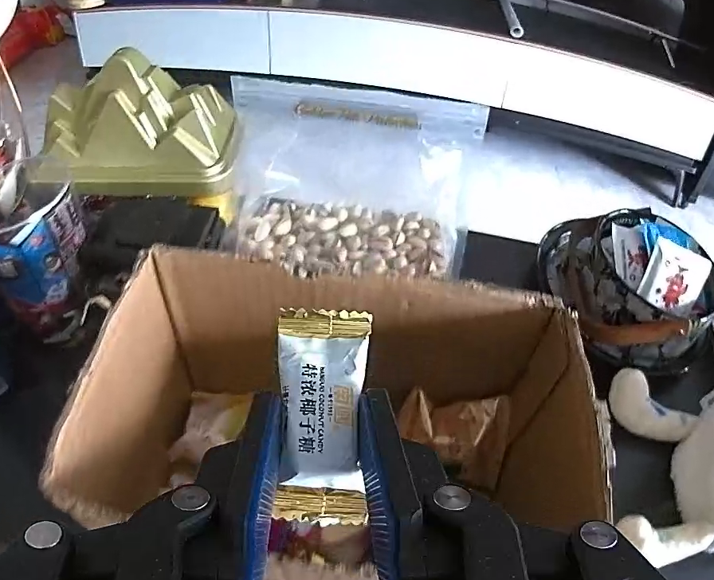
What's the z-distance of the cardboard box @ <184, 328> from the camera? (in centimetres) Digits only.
29.7
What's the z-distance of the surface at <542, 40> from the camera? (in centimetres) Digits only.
108.8
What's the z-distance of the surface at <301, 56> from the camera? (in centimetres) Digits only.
120.0
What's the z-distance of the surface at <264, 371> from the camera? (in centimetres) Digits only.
31.9
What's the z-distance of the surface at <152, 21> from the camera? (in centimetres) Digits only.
114.8
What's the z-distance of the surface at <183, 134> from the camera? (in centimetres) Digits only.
37.3
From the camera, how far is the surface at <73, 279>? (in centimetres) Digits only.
33.9
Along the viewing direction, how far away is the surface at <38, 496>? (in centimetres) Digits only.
28.4
